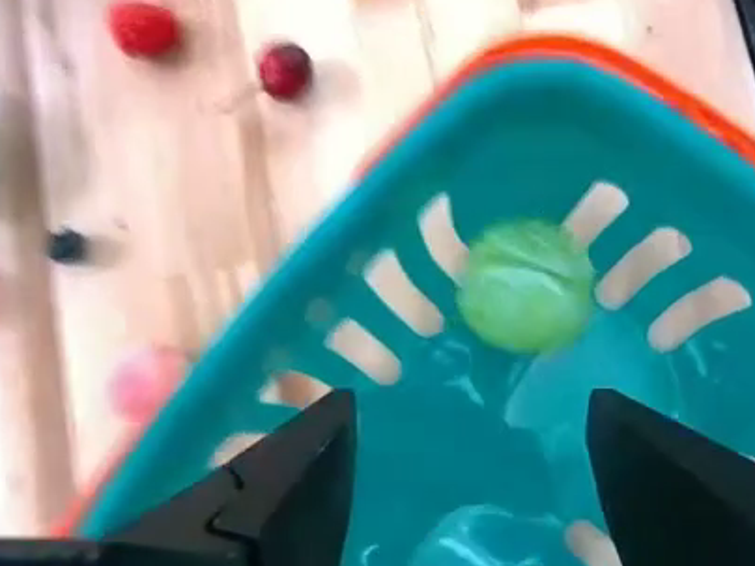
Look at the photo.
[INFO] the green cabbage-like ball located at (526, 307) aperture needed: 4.8 centimeters
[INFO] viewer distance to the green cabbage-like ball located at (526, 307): 22.2 centimeters
